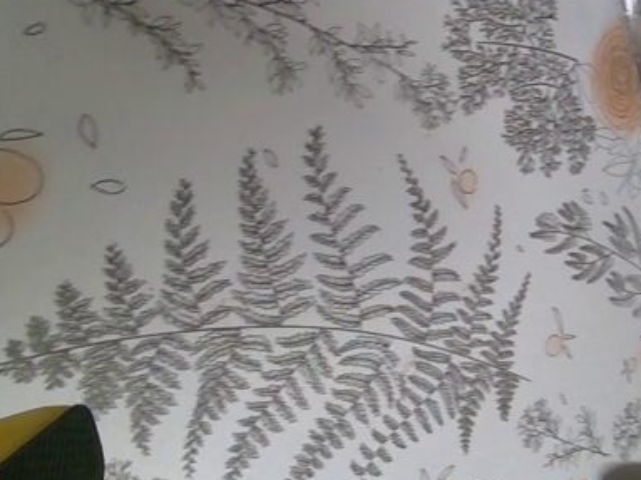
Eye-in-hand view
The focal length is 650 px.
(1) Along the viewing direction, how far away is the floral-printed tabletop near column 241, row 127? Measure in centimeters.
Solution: about 15.6cm
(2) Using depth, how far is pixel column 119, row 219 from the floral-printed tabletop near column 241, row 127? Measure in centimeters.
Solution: about 3.5cm
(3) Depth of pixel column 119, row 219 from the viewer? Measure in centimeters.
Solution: about 14.3cm
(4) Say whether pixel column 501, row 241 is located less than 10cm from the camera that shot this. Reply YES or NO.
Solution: NO
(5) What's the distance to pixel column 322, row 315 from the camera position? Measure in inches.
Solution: about 6.9in
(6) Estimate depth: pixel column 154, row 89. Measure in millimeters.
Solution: about 144mm
